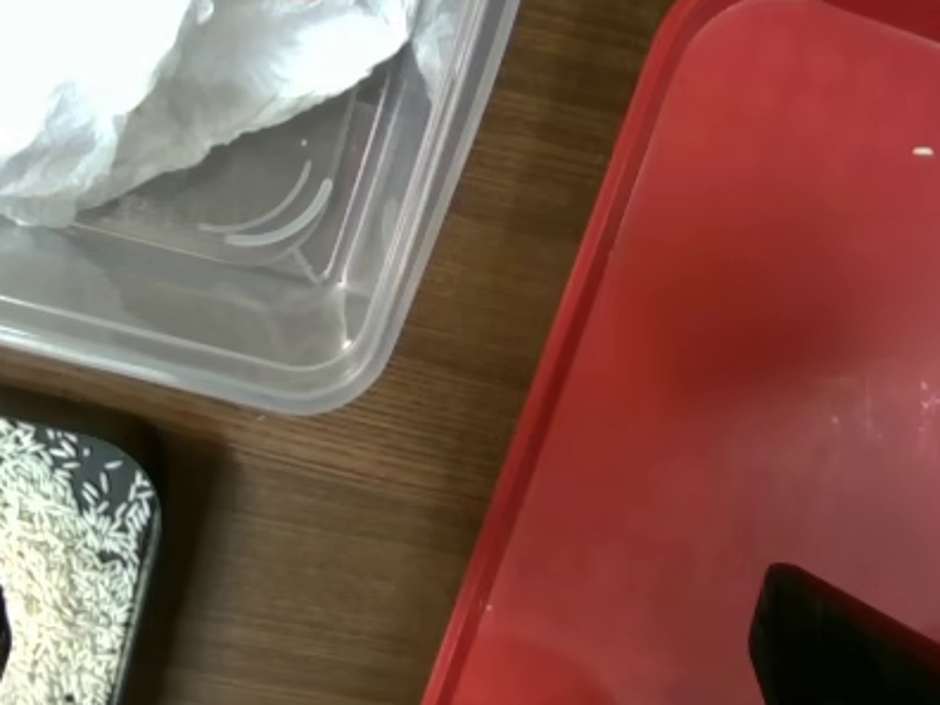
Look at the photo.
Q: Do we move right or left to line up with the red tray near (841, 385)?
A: Right
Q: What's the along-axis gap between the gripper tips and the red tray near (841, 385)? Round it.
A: About 6 in
